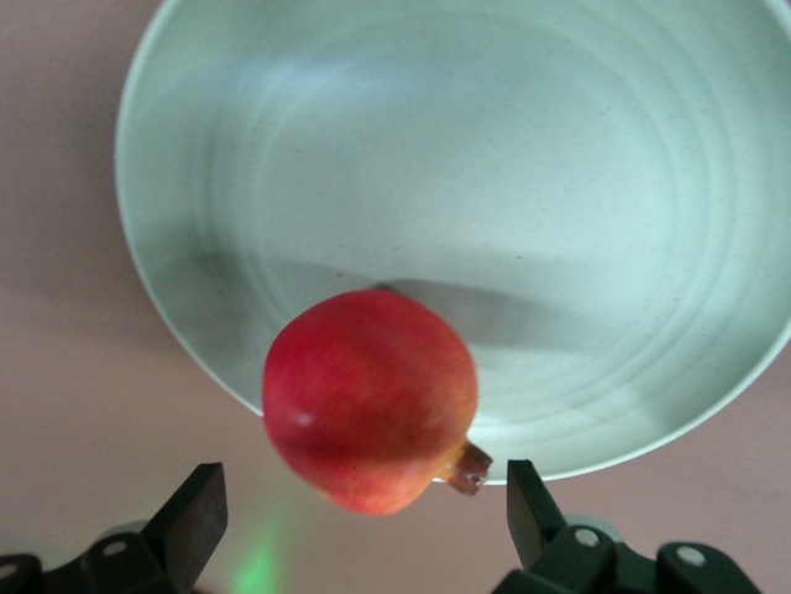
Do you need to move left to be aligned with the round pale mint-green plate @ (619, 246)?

no

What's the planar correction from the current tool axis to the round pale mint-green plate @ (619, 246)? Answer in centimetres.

Go 8.7 centimetres right and 7.7 centimetres up.

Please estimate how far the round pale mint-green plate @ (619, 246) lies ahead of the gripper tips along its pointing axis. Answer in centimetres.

Around 0.8 centimetres forward.

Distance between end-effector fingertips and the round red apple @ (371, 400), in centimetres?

It's 2.5 centimetres.

